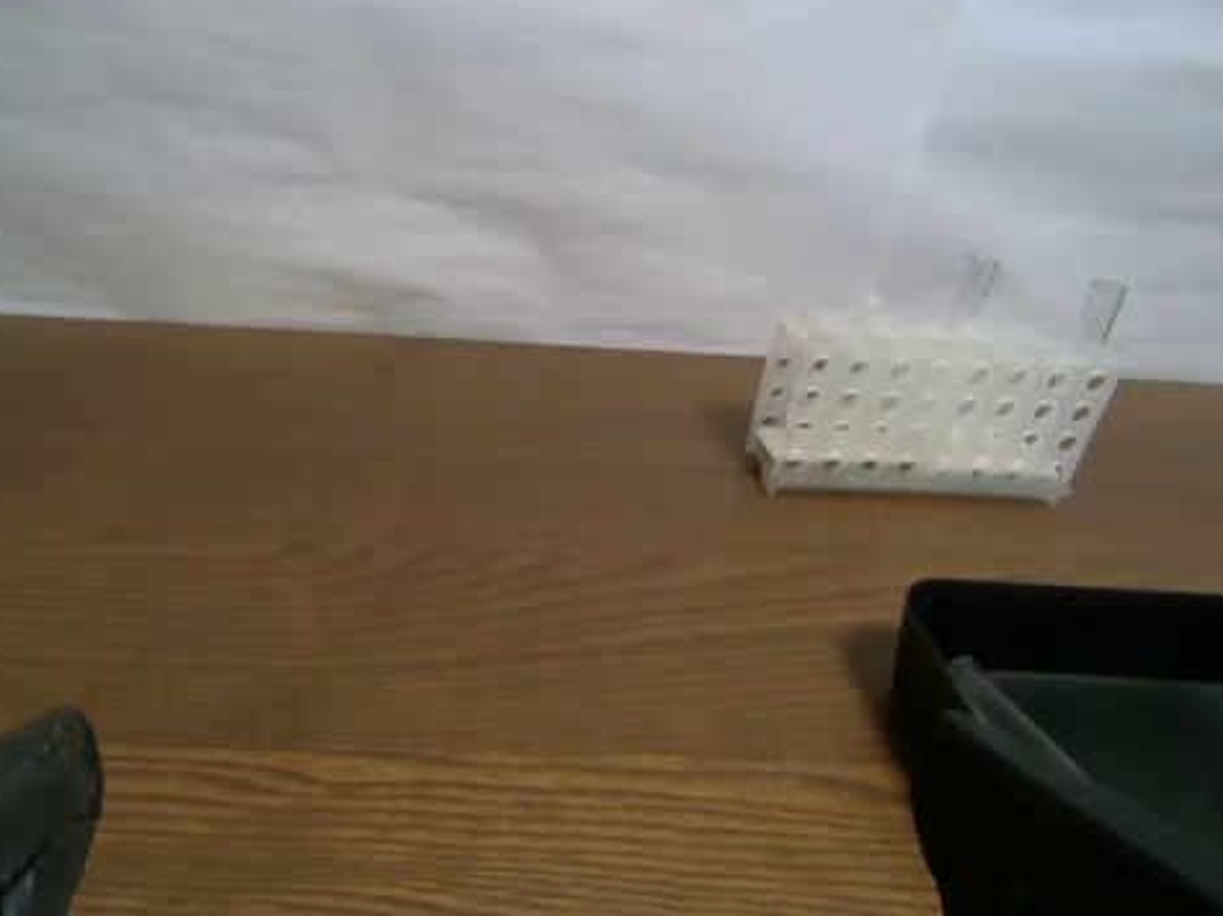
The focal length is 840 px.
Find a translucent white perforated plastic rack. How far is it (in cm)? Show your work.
Position in the image: (912, 403)
Edges: (761, 380), (1109, 393)
Size in pixels = √((1109 − 761)² + (393 − 380)²) = 348 px
Real size ≈ 18.5 cm
Distance from the camera = focal length × real size / size in pixels = 840 × 18.5 / 348 = 44.7 cm
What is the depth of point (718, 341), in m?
0.639
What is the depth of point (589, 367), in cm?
60.5
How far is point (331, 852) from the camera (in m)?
0.268
